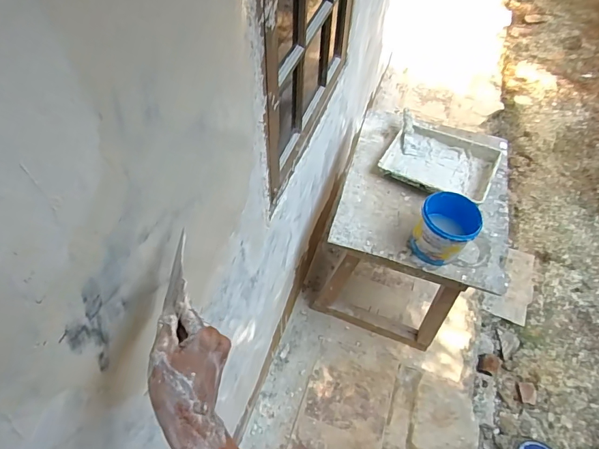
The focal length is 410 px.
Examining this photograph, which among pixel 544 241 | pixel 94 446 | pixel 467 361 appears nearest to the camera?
pixel 94 446

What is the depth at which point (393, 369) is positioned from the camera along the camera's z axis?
5.140ft

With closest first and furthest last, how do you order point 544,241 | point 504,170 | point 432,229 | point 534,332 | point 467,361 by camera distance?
point 432,229
point 504,170
point 467,361
point 534,332
point 544,241

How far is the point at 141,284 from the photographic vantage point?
0.49 m

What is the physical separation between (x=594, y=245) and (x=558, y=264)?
276 mm

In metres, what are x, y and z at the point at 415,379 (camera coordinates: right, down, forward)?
(0.436, 0.582, 1.549)

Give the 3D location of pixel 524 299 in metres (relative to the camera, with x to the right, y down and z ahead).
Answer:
(1.054, 0.350, 1.939)

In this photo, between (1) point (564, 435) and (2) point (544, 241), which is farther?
(2) point (544, 241)

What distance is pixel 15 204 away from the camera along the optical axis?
11.29 inches

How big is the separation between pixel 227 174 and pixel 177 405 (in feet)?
1.23

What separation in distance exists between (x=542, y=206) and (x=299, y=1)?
2089mm

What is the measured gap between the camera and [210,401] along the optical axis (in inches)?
15.00

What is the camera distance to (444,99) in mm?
2612

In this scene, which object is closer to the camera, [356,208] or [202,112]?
[202,112]

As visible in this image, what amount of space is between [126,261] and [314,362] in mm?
1237

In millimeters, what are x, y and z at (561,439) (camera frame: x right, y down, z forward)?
(1009, 828, 1591)

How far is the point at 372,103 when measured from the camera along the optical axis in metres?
2.49

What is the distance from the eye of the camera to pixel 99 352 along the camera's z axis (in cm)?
44.2

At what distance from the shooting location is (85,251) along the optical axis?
37.3 centimetres

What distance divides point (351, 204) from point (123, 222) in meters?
0.98

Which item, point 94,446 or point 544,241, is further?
point 544,241

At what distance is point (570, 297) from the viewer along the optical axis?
1977 millimetres

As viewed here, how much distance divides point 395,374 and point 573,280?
113.8 centimetres
